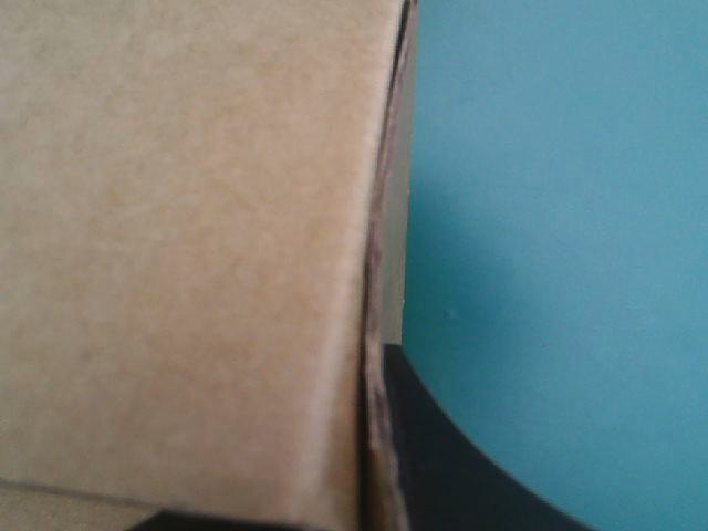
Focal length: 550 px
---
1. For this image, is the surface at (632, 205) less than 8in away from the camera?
Nope.
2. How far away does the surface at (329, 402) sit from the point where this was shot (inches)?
2.6in.
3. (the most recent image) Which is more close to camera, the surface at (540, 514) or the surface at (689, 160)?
The surface at (540, 514).
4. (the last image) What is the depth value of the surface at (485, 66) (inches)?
10.8in.
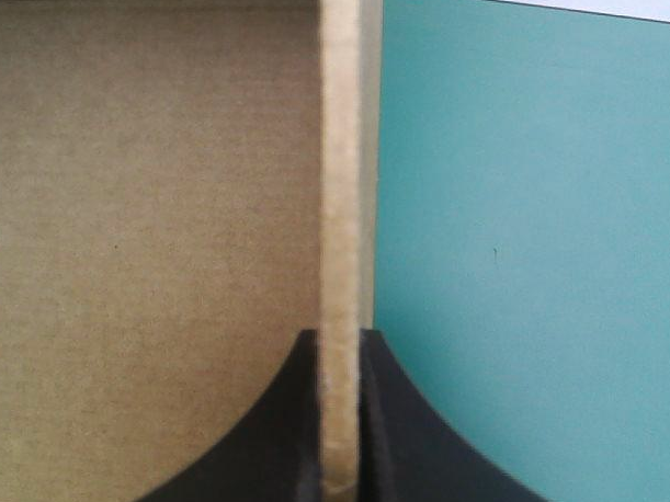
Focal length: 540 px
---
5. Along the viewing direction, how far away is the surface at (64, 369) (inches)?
7.5in.
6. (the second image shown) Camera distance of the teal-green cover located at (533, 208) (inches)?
15.5in.
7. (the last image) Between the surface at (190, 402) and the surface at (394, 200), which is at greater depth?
The surface at (394, 200).
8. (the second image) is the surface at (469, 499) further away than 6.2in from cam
Nope.
